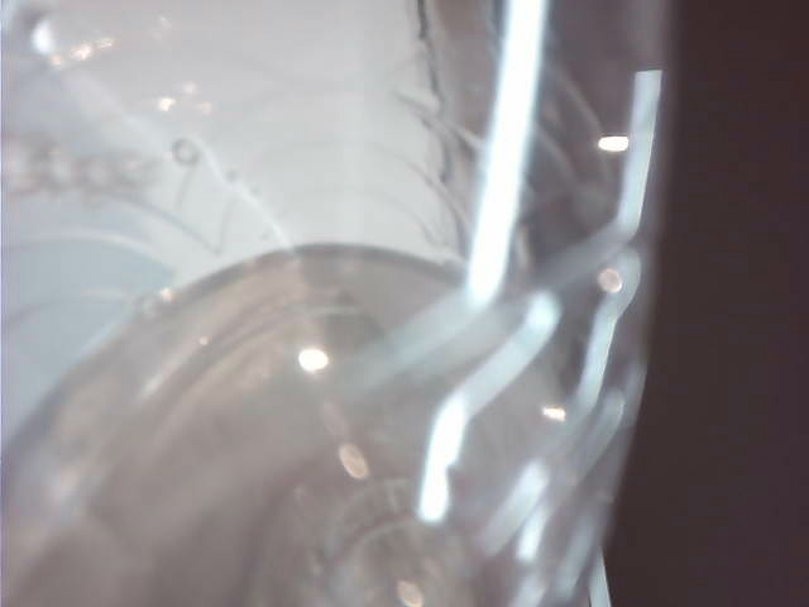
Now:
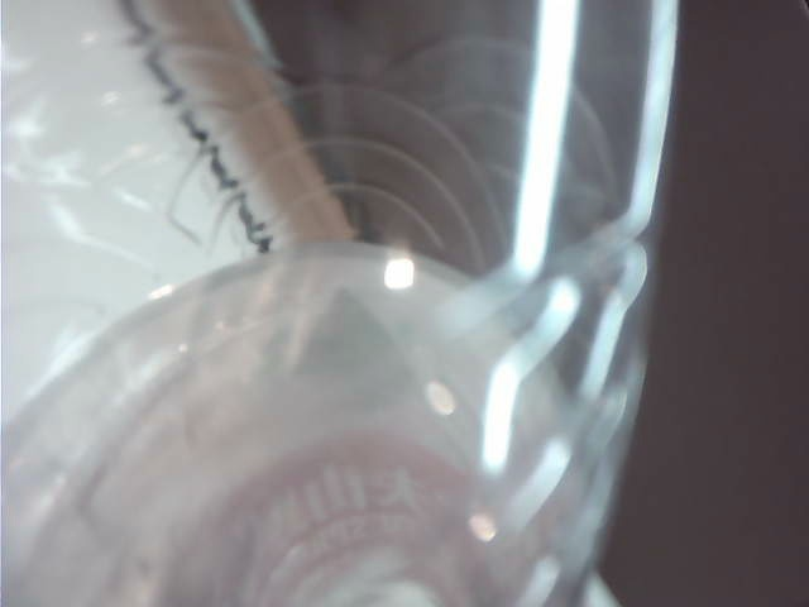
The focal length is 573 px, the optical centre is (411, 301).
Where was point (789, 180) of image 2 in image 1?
out of view
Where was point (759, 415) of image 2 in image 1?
out of view
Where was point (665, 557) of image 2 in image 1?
out of view
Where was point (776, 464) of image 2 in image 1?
out of view
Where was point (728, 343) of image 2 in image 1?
out of view
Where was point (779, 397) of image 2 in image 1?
out of view
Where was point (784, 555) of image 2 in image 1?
out of view
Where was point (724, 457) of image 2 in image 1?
out of view
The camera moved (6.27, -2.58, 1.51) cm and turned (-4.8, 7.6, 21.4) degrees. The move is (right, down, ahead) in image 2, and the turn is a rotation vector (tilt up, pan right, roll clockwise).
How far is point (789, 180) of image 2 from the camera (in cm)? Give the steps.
Same point in image 1: out of view, so can't triangulate
Estimated depth ≈ 36.4 cm
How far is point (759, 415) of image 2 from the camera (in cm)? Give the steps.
Same point in image 1: out of view, so can't triangulate
Estimated depth ≈ 41.9 cm
